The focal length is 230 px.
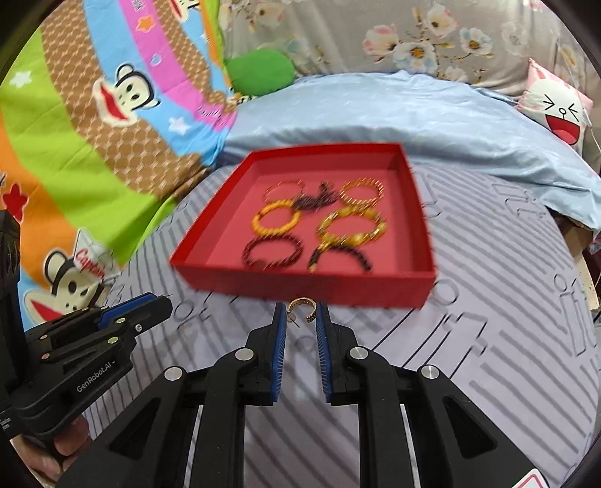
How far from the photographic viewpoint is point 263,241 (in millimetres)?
274

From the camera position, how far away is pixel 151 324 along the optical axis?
132 mm

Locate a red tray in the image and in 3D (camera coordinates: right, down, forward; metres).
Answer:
[286,287], at (-0.013, 0.029, 0.191)

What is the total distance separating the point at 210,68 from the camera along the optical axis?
22.86 inches

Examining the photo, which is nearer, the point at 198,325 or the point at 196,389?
the point at 196,389

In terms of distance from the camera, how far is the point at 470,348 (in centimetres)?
14.4

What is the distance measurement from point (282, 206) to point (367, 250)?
0.456 feet

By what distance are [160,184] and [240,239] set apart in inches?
10.11

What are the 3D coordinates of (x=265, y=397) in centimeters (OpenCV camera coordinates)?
(-1.2, 4.8, 6.5)

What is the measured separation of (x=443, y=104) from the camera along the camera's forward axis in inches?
19.50

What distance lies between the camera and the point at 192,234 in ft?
0.799

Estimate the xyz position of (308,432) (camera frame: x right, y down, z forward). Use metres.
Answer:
(0.005, 0.132, 0.134)

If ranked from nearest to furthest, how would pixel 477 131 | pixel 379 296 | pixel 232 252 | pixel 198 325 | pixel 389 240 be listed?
pixel 379 296 → pixel 198 325 → pixel 389 240 → pixel 232 252 → pixel 477 131

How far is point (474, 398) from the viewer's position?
0.378ft

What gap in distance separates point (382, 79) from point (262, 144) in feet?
2.444

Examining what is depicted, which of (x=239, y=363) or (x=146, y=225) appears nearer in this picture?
(x=239, y=363)

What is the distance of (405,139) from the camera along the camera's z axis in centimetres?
38.4

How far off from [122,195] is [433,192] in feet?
1.804
